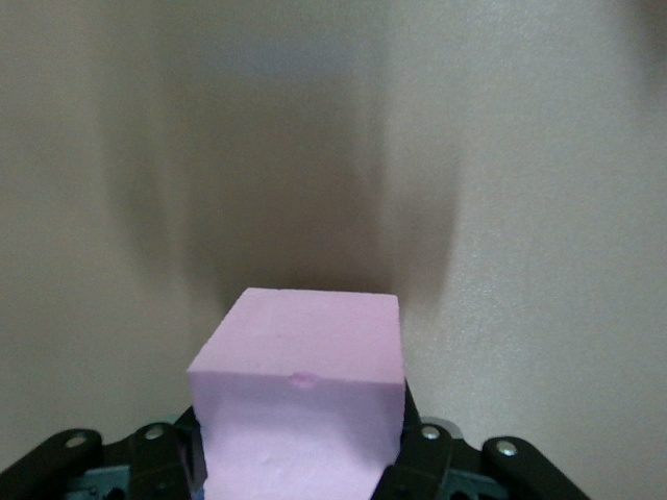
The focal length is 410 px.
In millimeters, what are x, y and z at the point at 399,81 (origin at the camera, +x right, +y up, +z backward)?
(23, 64, -149)

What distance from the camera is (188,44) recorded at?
0.508 feet

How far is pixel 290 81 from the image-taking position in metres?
0.15

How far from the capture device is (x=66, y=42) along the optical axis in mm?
161

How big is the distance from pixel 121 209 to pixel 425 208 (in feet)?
0.43

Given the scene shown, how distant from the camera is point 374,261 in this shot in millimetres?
168

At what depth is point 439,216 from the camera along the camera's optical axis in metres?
0.16

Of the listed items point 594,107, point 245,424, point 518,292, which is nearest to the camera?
point 245,424

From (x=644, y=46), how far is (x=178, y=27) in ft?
0.55

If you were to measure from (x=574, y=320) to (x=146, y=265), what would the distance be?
0.610ft

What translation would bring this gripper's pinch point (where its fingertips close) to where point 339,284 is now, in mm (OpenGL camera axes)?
(11, 49, -9)

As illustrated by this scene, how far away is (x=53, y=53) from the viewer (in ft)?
0.53

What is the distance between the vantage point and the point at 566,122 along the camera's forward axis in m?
0.14

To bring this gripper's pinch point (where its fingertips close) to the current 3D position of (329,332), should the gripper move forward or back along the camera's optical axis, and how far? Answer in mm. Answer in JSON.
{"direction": "back", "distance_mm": 28}

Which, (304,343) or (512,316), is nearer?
(304,343)

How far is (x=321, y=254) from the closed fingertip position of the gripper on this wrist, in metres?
0.06

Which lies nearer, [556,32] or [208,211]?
[556,32]

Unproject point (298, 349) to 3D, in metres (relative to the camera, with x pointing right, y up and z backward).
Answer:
(-0.012, -0.030, -0.127)

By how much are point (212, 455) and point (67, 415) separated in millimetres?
140

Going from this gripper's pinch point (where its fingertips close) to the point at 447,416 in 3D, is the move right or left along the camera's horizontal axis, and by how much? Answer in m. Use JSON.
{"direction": "right", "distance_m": 0.061}

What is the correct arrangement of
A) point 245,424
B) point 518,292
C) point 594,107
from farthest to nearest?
point 518,292 → point 594,107 → point 245,424

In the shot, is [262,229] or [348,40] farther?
[262,229]

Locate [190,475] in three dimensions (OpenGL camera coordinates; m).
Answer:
(-0.032, -0.049, -0.088)

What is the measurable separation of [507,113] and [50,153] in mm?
189

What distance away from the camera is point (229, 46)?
0.15 m

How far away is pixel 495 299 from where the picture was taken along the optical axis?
0.544 feet

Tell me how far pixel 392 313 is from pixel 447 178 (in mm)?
56
